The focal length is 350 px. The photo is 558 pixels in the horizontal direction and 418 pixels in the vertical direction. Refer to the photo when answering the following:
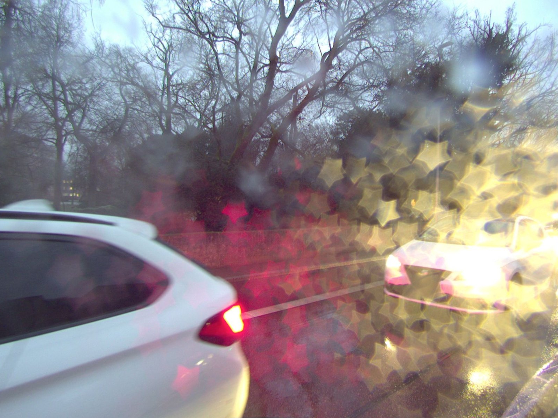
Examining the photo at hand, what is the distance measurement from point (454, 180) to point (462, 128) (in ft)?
12.0

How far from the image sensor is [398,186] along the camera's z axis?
50.3ft

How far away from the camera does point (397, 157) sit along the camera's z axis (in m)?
16.4

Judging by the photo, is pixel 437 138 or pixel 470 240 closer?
pixel 470 240

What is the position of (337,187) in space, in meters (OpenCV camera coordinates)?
(2.16, -0.76, 12.81)

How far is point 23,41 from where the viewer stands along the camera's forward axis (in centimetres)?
122

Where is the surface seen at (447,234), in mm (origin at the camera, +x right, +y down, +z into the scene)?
(3325, 486, 6950)

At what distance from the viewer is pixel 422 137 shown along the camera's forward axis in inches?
688

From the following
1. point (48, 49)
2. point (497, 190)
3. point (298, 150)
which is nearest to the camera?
point (48, 49)

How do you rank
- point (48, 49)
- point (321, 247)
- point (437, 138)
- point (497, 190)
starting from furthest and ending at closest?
point (497, 190) > point (437, 138) > point (321, 247) > point (48, 49)

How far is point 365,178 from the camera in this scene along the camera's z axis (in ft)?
48.2

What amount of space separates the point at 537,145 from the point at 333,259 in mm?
27060

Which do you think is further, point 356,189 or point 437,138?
point 437,138

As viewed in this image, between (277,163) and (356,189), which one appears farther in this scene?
(277,163)

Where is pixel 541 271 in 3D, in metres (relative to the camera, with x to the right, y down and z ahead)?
(4.15, 0.95, 5.64)

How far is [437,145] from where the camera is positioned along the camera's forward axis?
60.1 ft

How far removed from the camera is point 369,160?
15.8m

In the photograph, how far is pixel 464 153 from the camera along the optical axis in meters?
19.0

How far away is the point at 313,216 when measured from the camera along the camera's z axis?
38.9 feet

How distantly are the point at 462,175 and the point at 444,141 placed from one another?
2.06 metres

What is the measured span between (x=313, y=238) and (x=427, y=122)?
13.2 metres

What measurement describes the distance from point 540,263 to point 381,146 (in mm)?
9997

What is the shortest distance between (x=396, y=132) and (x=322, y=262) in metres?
8.82
